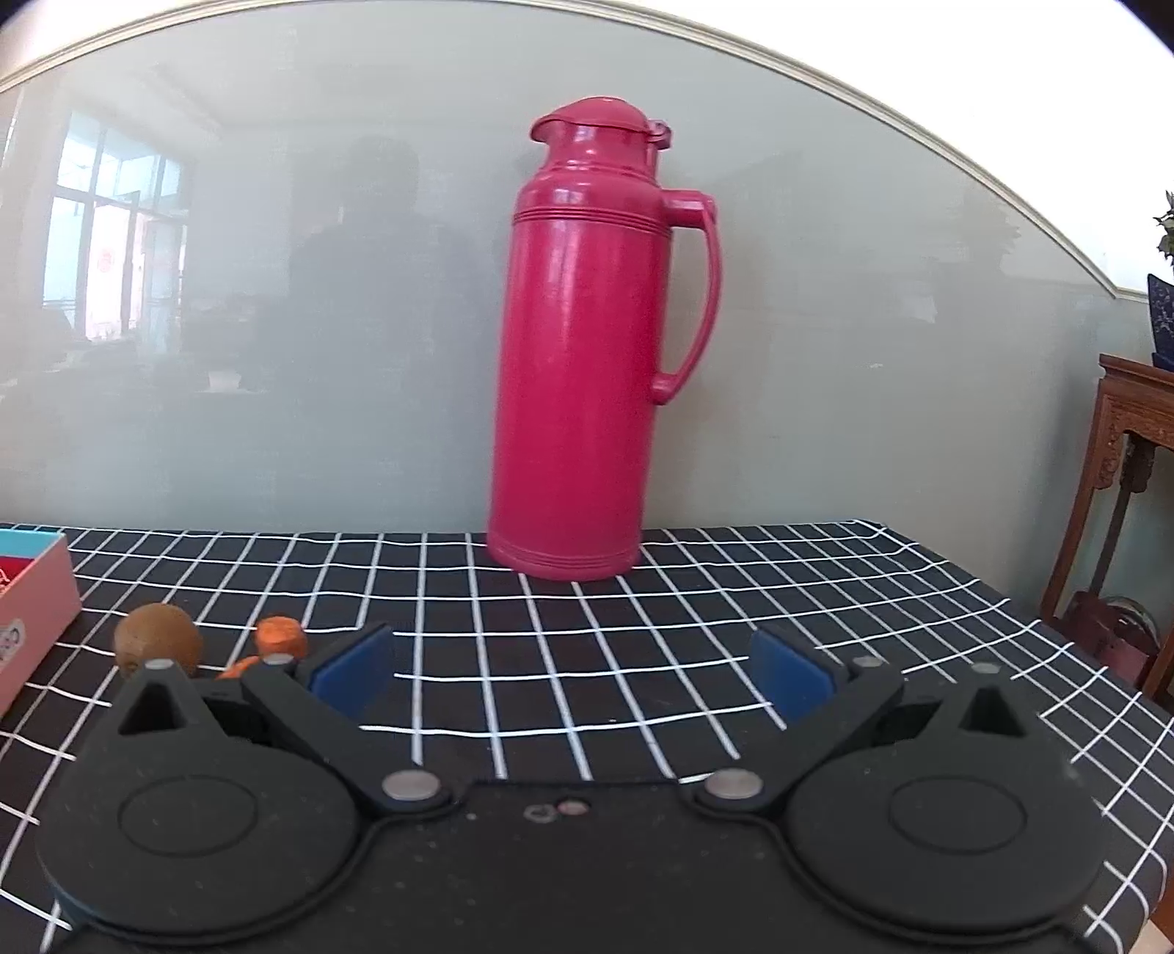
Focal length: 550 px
**What's the actual width across the pink thermos at (x=588, y=353)?**
16.3 cm

**Which is nearest the camera out of the kiwi at (x=158, y=646) and the table at (x=661, y=624)?**
the kiwi

